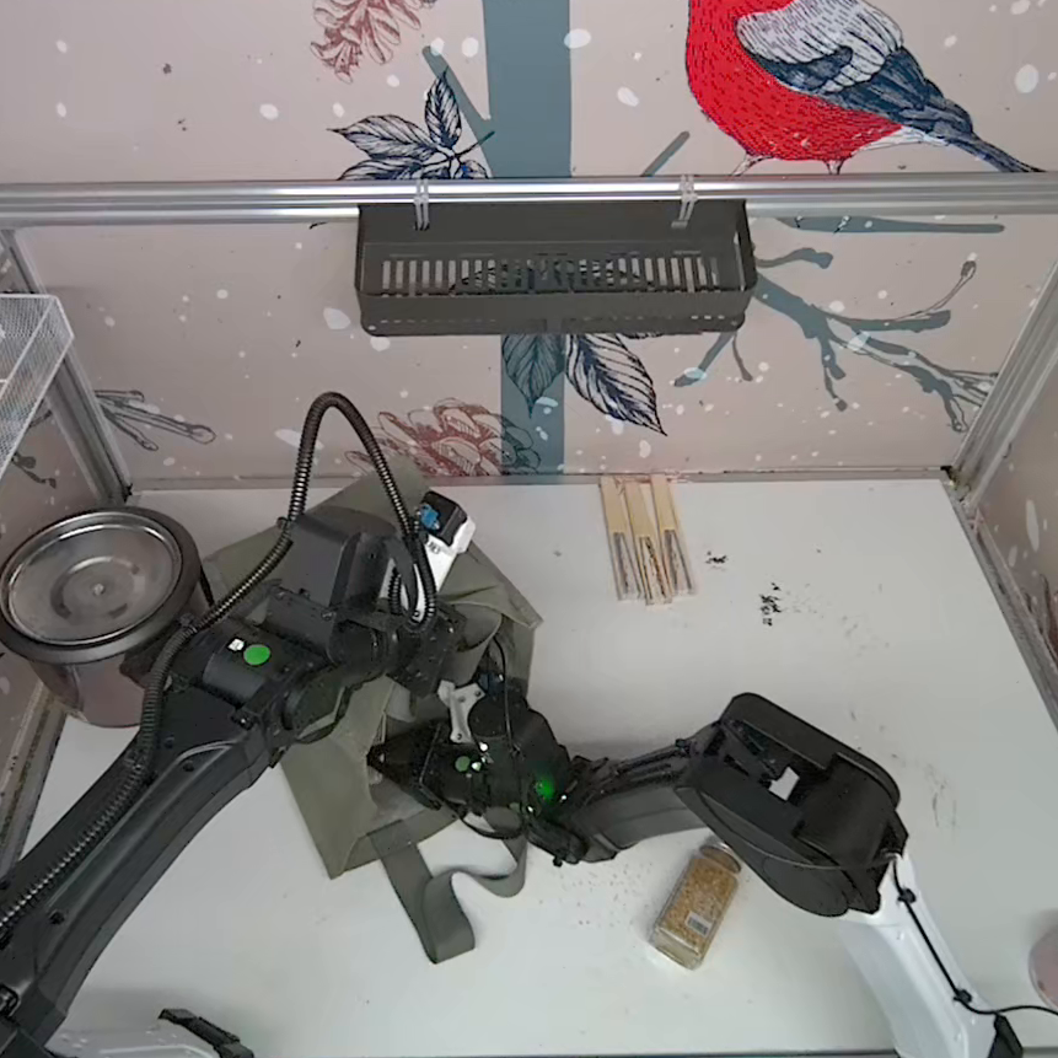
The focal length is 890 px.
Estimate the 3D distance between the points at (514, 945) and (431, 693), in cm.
31.6
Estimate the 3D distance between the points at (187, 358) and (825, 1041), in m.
1.011
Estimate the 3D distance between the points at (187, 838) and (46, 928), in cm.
8.5
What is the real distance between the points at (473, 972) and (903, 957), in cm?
39.8
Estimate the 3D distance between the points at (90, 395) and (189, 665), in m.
0.766
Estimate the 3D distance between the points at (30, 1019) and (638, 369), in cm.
96.1
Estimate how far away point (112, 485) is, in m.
1.246
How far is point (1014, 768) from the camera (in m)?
0.956
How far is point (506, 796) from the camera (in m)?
0.822
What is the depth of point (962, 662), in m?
1.040
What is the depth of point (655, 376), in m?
1.160
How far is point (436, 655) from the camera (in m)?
0.677
